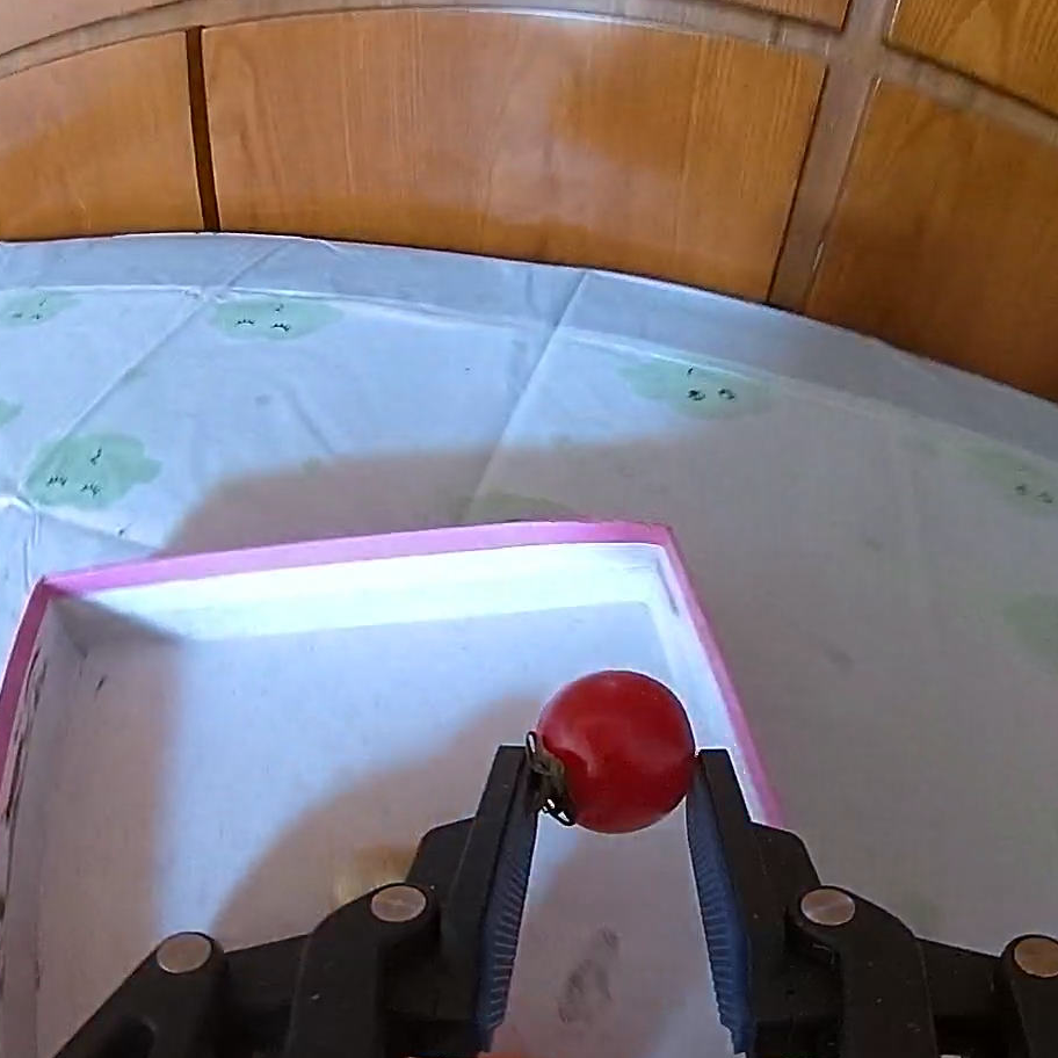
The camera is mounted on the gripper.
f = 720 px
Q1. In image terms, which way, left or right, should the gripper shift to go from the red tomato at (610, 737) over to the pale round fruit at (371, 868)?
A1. Left

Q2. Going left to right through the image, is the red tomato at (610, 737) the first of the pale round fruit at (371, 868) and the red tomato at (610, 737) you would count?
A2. No

